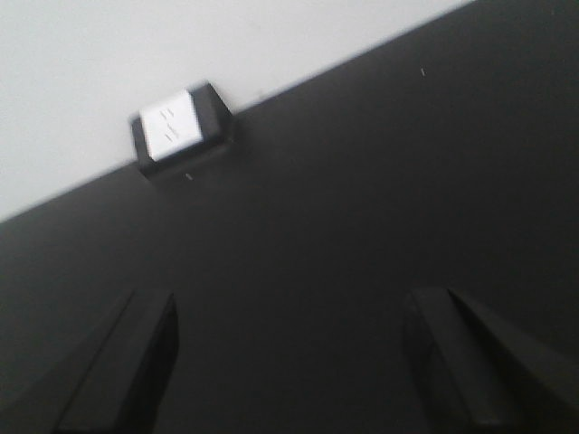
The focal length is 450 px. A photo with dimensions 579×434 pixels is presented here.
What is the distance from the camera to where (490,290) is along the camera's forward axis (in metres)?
0.31

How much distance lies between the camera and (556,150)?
0.37 m

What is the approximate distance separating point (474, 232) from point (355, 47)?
1.231 ft

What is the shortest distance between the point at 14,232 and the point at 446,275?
0.71m

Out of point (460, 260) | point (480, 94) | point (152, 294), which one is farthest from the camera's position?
point (480, 94)

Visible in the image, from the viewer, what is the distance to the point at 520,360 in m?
0.08

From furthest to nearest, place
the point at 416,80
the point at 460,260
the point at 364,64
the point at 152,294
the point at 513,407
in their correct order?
the point at 364,64 > the point at 416,80 > the point at 460,260 > the point at 152,294 > the point at 513,407

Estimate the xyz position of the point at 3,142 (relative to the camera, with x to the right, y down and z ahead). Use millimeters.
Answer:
(-447, -96, 701)

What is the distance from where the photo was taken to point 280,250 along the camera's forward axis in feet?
1.43

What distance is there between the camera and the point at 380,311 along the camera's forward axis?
0.34 meters

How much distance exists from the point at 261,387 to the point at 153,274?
0.21m

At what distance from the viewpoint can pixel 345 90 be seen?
58.6 cm

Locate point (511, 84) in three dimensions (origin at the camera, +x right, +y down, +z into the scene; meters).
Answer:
(0.222, -0.119, 0.448)

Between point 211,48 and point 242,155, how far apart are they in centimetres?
16.1

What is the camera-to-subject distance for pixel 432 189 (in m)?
0.40

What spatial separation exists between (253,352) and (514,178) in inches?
10.15

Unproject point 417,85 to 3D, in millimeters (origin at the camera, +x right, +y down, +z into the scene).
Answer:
(149, -137, 520)

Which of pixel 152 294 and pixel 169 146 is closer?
pixel 152 294

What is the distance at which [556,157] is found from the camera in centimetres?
36.4

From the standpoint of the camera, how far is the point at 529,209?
0.34 m

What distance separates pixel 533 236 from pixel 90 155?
64.9 centimetres

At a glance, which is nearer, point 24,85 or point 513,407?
point 513,407

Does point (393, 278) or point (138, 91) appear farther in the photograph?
point (138, 91)
